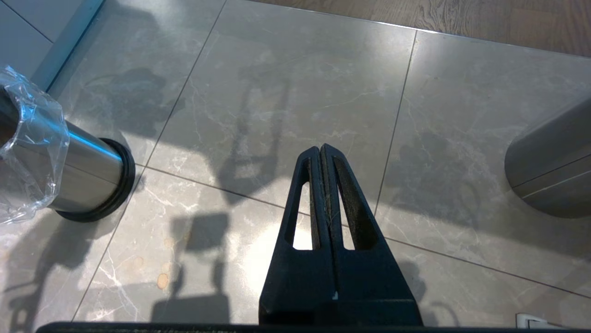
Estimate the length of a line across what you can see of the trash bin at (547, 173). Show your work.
Physical size ≈ 20.8 cm
Opposite edges: (547, 117), (547, 213)
Apparent size = 213 - 117 = 96 px
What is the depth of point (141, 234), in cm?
71.7
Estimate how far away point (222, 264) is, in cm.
68.0
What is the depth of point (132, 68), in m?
0.866
